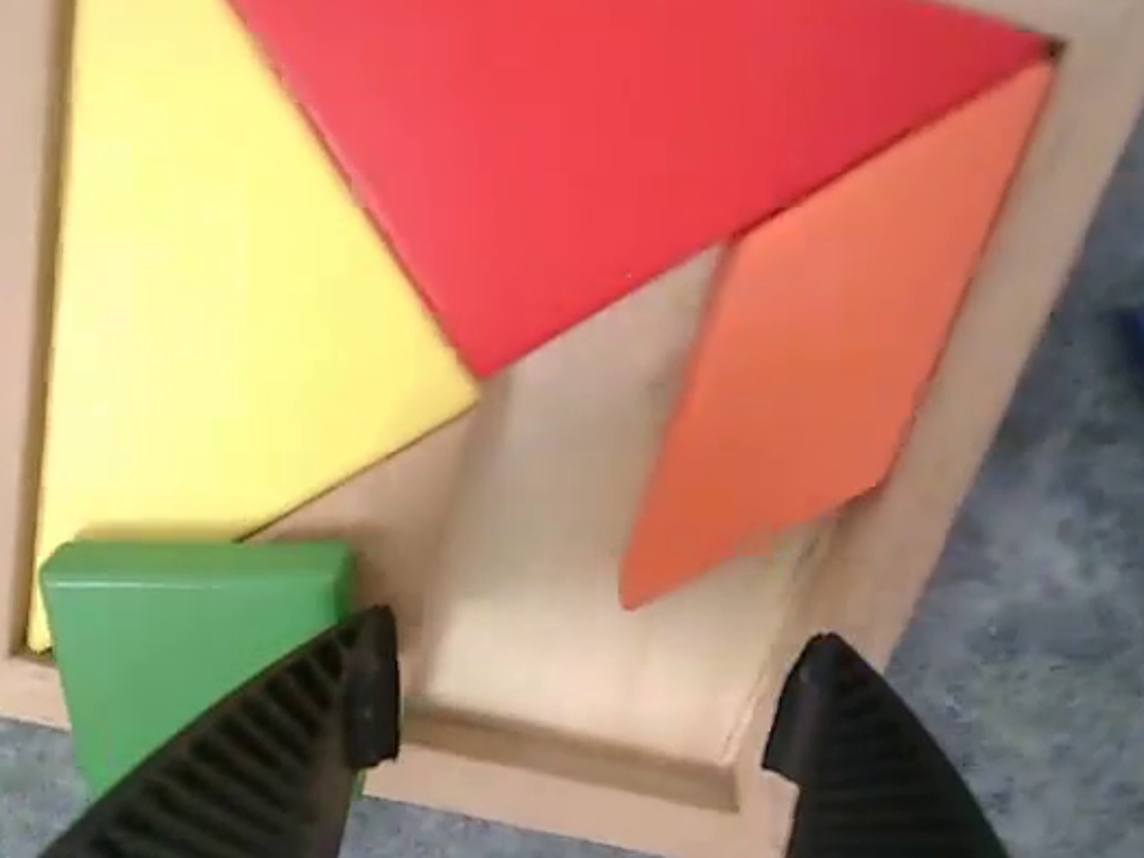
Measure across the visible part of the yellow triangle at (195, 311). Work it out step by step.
True span ≈ 4.4 cm
Edge pixels: (53, 301), (436, 330)
Span in pixels = √((436 − 53)² + (330 − 301)²) = 384 px
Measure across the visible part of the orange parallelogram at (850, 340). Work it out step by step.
True span ≈ 2.7 cm
Edge pixels: (714, 285), (931, 373)
Span in pixels = √((931 − 714)² + (373 − 285)²) = 234 px
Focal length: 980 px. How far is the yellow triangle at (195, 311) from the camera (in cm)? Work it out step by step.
Distance from the camera = focal length × true span ÷ span in pixels = 980 × 4.4 ÷ 384 = 11.2 cm
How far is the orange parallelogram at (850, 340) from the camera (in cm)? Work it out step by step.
Distance from the camera = focal length × true span ÷ span in pixels = 980 × 2.7 ÷ 234 = 11.3 cm
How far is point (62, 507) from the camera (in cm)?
12.4
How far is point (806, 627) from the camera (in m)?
0.131
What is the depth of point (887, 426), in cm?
11.7
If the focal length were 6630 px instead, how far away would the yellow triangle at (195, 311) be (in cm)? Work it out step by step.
Distance from the camera = focal length × true span ÷ span in pixels = 6630 × 4.4 ÷ 384 = 76.0 cm
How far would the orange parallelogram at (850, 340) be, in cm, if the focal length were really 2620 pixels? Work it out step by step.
Distance from the camera = focal length × true span ÷ span in pixels = 2620 × 2.7 ÷ 234 = 30.2 cm
